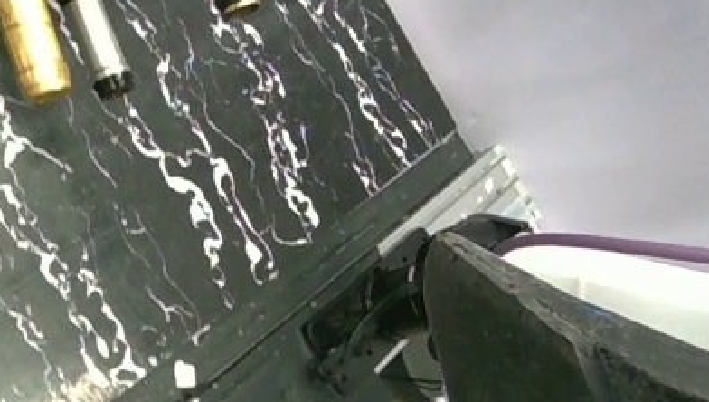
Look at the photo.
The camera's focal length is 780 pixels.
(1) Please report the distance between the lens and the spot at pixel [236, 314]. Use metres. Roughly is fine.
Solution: Roughly 0.64 metres.
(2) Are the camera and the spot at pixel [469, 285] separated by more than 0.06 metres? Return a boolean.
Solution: True
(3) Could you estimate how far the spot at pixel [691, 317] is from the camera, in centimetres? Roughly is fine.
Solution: Looks like 54 centimetres.
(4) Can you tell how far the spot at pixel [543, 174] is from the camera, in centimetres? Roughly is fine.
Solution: Approximately 94 centimetres.
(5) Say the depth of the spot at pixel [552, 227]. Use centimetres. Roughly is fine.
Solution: Estimated at 97 centimetres.
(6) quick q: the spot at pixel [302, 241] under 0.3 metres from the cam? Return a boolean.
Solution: False
